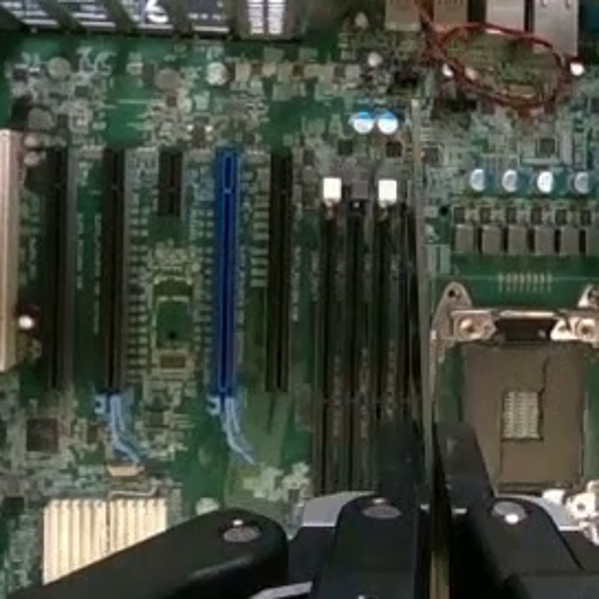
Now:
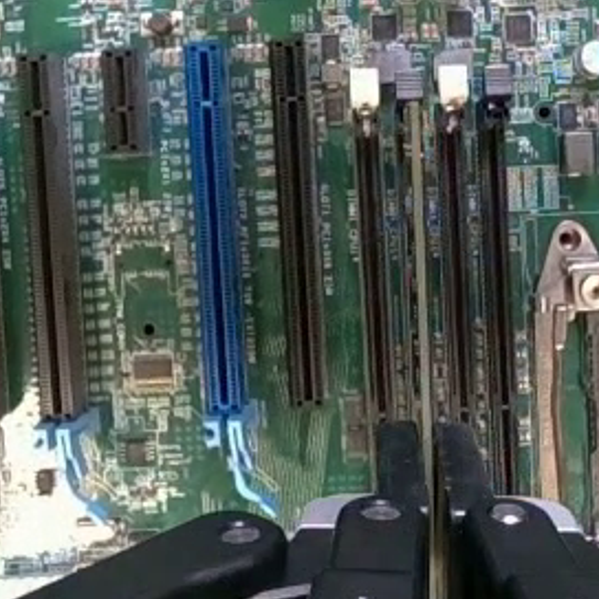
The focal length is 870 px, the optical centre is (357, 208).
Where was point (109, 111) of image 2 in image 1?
[161, 189]
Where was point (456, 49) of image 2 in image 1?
[391, 165]
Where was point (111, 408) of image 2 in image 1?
[142, 387]
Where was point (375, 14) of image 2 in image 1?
[339, 139]
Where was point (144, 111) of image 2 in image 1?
[182, 190]
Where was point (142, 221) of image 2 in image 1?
[174, 263]
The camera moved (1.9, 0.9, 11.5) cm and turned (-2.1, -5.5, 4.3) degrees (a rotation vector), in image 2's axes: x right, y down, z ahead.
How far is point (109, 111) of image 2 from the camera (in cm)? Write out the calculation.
In image 1: (161, 189)
Lens distortion: small
Without the rotation = (161, 189) rotated by (2.1, 5.5, -4.3) degrees = (245, 169)
Shift in x = 245 - 109 = 136 px
Pixels from centre = 245 - 357 = -112 px
Depth = (focal length * move right - pixels from centre * move ahead) / shift = (870 * 1.9 - (-112) * 11.5) / 136 = (1653 - (-1288)) / 136 = 2941 / 136 = 21.6 cm
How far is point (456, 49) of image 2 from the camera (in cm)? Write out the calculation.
In image 1: (391, 165)
Lens distortion: small
Without the rotation = (391, 165) rotated by (2.1, 5.5, -4.3) degrees = (471, 127)
Shift in y = 127 - 49 = 78 px
Pixels from centre = 127 - 208 = -81 px
Depth = (focal length * move down - pixels from centre * move ahead) / shift = (870 * 0.9 - (-81) * 11.5) / 78 = (783 - (-931.5)) / 78 = 1714.5 / 78 = 22.0 cm
